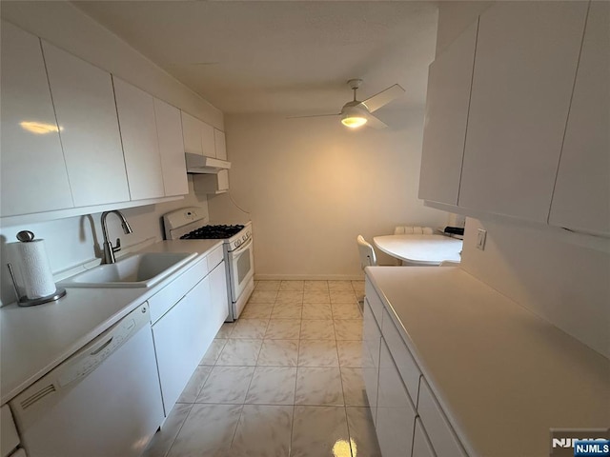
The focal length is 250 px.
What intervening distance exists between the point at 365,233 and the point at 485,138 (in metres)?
2.76

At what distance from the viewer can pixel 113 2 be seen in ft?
4.12

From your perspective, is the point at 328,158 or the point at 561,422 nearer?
the point at 561,422

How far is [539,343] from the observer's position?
906mm

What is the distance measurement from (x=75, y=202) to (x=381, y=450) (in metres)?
2.06

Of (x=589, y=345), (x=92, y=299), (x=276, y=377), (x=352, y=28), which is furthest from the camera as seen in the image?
(x=276, y=377)

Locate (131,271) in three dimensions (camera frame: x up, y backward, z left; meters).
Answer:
(-0.34, -1.93, 1.36)

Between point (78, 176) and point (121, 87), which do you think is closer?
point (78, 176)

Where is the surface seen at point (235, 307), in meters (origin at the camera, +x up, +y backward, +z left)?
(-0.88, -2.74, 0.77)

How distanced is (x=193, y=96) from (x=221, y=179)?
1.01 m

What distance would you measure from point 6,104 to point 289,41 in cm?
147

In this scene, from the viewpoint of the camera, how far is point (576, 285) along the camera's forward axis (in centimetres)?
91

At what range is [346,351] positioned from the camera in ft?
7.41

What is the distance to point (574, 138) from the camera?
0.63m

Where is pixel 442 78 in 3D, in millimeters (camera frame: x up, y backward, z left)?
(758, -1241, -695)

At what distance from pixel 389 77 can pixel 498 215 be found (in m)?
1.85

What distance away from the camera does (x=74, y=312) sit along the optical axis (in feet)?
3.71

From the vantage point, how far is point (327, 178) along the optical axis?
3551 mm

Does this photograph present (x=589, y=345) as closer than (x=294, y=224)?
Yes

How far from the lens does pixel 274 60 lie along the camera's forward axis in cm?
188

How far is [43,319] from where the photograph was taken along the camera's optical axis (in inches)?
42.8

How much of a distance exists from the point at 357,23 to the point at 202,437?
8.74 ft

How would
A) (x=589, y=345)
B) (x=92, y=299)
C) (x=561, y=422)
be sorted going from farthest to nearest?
(x=92, y=299), (x=589, y=345), (x=561, y=422)
